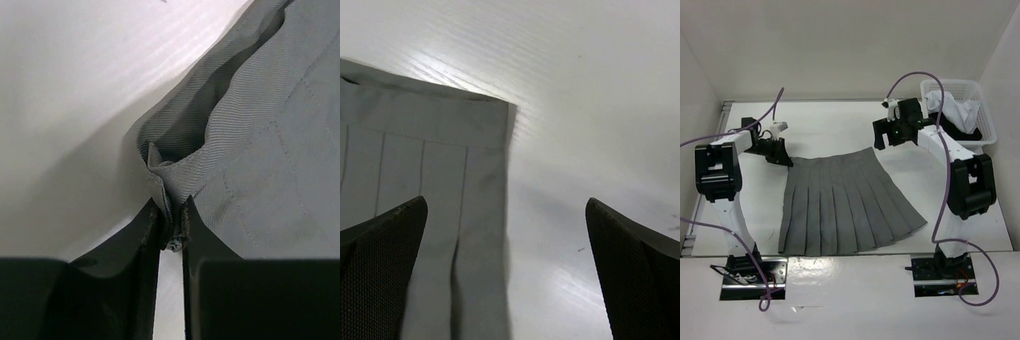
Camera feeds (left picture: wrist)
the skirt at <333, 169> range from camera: 22.5 cm
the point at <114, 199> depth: 15.1 cm
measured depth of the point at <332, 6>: 19.7 cm
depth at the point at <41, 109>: 12.8 cm
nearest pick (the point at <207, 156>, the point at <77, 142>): the point at <77, 142>
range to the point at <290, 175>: 20.3 cm
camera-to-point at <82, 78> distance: 13.3 cm
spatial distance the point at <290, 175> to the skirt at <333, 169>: 4.6 cm
